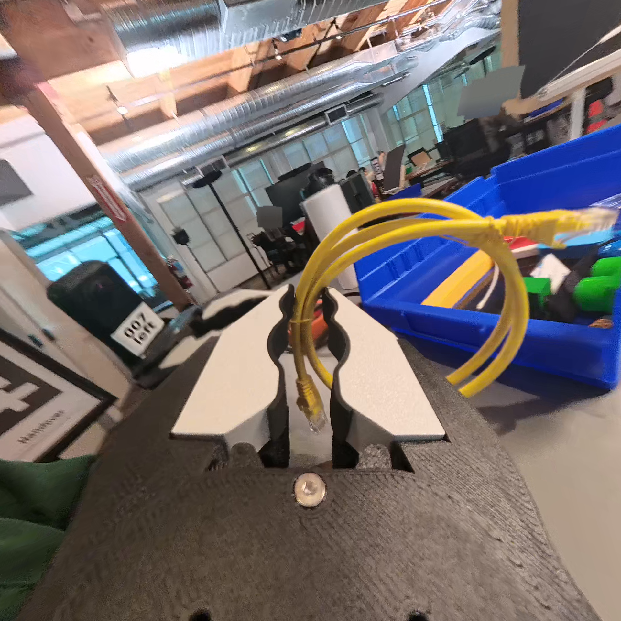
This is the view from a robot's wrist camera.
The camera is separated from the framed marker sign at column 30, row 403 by 20 in.
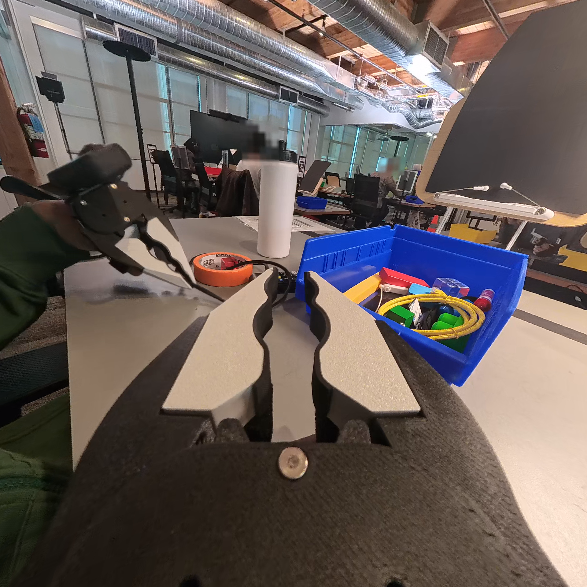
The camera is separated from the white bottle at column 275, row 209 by 19 in.
